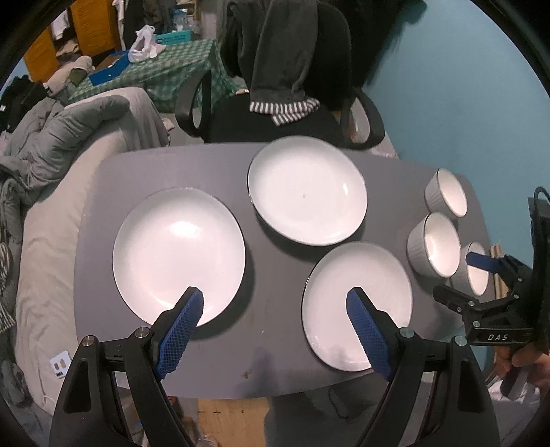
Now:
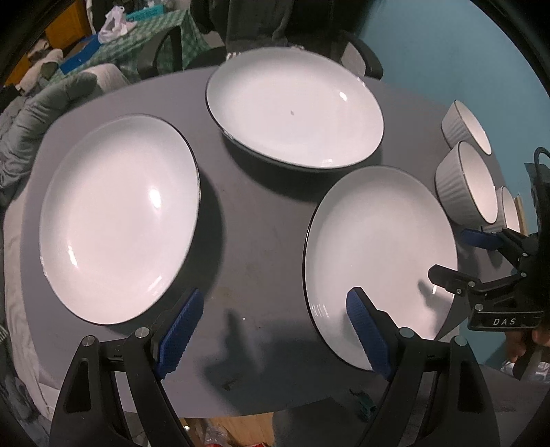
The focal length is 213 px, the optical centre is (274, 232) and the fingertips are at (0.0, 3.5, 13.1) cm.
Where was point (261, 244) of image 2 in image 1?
[276, 289]
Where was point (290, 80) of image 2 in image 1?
[307, 166]
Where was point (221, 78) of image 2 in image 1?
[259, 163]
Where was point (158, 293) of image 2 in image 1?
[208, 318]
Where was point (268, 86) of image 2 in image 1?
[291, 172]
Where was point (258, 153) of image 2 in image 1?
[280, 232]
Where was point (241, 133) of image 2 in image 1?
[269, 212]
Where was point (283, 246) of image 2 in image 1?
[289, 291]
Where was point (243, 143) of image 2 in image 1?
[271, 223]
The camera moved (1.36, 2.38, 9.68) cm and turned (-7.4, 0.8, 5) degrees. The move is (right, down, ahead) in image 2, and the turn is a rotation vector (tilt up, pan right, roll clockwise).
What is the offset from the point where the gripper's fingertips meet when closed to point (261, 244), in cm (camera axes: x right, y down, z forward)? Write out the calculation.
Same point in image 1: (276, 289)
Lens distortion: small
Corrected for the turn = (276, 289) rotated by (7.4, -0.8, -5) degrees = (277, 260)
Disparity in x = 277 - 261 = 16 px
Pixels from centre = 277 - 274 = 3 px
Depth = (focal length * move right - pixels from centre * move ahead) / disparity = (213 * 1.36 - 3 * 9.68) / 16 = (289.68 - 29.04) / 16 = 260.64 / 16 = 16.3 cm
Right of the camera = (x - centre x) * depth / focal length = (261 - 274) * 16.3 / 213 = -1.0 cm
Down from the camera = (y - centre y) * depth / focal length = (244 - 232) * 16.3 / 213 = 0.9 cm
Offset = (right, down, depth) - fingertips = (-1.0, 0.9, 16.3) - (0.0, 3.5, 13.1) = (-1.0, -2.6, 3.2) cm
If I closed now, would that point be between the fingertips? no
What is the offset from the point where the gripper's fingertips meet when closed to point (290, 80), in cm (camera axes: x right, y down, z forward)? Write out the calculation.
Same point in image 1: (307, 166)
Lens distortion: too large to triangulate
Depth ≈ 17.4 cm
Right of the camera ≈ 1.7 cm
Down from the camera ≈ -15.3 cm
Offset = (right, down, depth) - fingertips = (1.7, -15.3, 17.4) - (0.0, 3.5, 13.1) = (1.7, -18.8, 4.3) cm
If I closed now, would that point be between the fingertips? no
